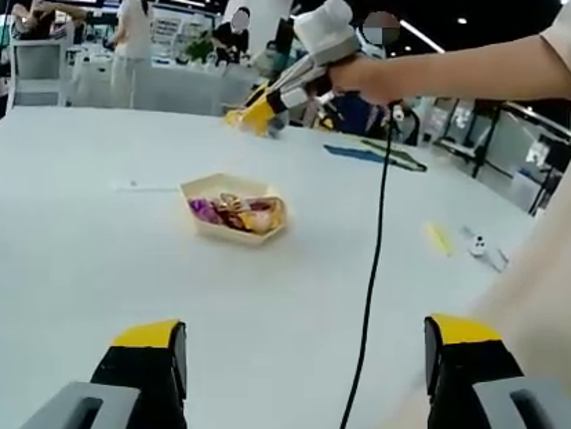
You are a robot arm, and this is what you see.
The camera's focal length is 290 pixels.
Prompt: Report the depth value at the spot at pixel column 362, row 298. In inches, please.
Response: About 17.0 in.

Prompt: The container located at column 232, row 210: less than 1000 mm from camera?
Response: Yes.

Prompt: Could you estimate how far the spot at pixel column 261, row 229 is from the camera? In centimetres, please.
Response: About 48.5 cm.

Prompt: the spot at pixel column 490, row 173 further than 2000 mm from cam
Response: Yes.

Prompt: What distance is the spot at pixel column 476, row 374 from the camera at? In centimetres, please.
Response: About 6.3 cm.

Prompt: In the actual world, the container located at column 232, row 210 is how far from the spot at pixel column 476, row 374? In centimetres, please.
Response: About 47.4 cm.

